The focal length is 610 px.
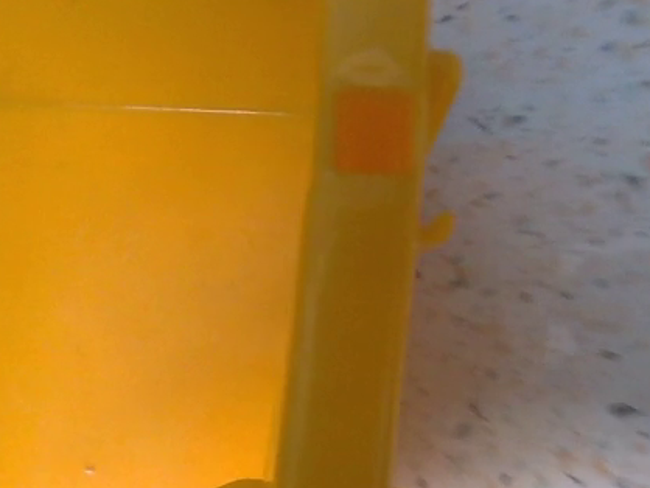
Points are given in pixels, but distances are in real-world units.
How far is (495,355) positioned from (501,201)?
0.030 meters

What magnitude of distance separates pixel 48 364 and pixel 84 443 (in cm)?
1.8

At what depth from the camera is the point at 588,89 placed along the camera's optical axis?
11.5 centimetres

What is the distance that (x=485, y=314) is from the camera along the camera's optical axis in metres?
0.119

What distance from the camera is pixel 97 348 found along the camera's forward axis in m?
0.125

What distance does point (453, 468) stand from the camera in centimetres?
11.9

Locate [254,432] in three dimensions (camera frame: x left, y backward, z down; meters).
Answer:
(0.015, -0.124, 0.039)

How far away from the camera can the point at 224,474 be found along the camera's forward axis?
0.405 ft

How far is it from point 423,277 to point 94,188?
0.071m

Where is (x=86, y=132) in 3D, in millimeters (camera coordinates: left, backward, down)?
(50, -128, -23)

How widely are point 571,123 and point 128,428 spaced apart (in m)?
0.106

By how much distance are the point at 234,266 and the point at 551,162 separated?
0.212 feet

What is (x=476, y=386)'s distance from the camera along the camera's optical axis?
11.8 cm

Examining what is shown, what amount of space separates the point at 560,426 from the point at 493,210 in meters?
0.042

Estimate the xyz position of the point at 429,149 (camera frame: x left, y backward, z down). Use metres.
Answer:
(-0.021, -0.127, -0.019)

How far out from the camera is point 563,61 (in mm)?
118

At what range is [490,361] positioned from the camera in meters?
0.118

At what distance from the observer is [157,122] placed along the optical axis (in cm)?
12.8
